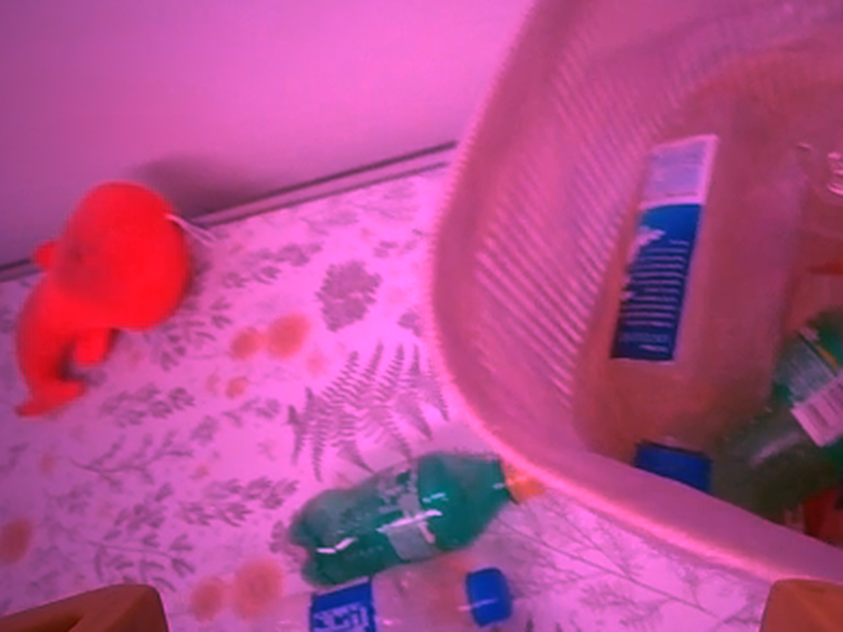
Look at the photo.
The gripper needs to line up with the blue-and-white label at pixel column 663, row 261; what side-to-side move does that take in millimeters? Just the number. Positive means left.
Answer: -77
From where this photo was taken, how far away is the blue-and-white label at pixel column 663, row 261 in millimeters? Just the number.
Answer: 322
